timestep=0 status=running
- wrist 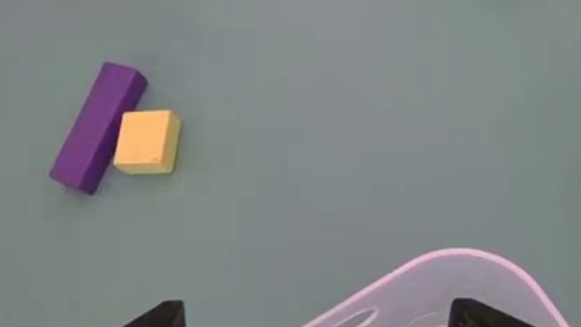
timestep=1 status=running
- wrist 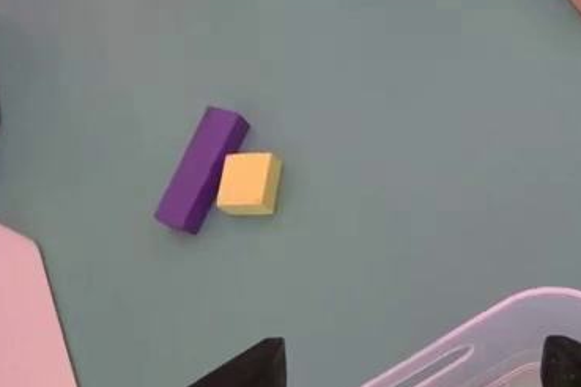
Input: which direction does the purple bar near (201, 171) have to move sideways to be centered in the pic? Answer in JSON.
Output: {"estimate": "right"}
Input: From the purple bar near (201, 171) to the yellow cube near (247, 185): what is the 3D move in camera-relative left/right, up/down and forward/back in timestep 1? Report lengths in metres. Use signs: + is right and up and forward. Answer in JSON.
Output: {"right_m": 0.030, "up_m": -0.010, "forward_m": -0.013}
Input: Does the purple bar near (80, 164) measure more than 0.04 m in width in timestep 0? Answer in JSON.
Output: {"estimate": false}
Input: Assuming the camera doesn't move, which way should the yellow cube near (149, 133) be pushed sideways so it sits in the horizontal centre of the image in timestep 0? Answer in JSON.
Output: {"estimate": "right"}
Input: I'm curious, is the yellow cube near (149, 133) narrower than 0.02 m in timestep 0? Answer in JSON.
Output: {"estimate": false}
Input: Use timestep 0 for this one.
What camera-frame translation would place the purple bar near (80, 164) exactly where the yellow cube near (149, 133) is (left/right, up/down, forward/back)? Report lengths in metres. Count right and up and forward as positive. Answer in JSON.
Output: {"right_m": 0.042, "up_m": 0.015, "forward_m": -0.011}
